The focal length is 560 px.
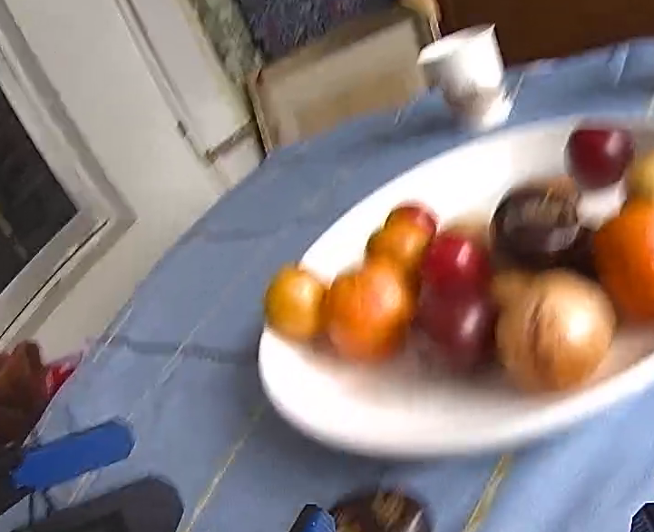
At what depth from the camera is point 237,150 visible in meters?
1.742

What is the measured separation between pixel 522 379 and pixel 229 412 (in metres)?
0.195

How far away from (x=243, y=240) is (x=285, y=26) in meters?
1.318

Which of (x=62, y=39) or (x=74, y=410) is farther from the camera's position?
(x=62, y=39)

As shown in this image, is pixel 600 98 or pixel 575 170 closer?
pixel 575 170

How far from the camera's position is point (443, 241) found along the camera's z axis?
0.798 feet

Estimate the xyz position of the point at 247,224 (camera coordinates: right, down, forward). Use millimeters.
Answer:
(-88, -46, 608)

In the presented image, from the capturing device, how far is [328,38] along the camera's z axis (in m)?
1.530

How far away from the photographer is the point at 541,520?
162 mm

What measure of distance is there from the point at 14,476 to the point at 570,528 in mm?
224

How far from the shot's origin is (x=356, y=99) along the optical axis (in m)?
1.482

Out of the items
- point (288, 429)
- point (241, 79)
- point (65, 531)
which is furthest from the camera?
point (241, 79)

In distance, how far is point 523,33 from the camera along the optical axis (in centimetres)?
119.1

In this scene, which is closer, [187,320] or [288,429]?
[288,429]

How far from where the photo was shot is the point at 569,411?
14.8cm

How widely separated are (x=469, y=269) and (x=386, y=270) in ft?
0.137

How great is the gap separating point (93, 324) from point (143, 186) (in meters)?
0.399

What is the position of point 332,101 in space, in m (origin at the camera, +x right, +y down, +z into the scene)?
(-0.004, -0.461, 1.533)

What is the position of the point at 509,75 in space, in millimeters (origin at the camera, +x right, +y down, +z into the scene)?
(192, -222, 589)

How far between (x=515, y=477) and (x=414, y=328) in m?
0.075

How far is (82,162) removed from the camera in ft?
4.815

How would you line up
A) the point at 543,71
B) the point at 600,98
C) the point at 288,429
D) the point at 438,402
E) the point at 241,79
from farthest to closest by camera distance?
the point at 241,79, the point at 543,71, the point at 600,98, the point at 288,429, the point at 438,402

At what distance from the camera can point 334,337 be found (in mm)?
268
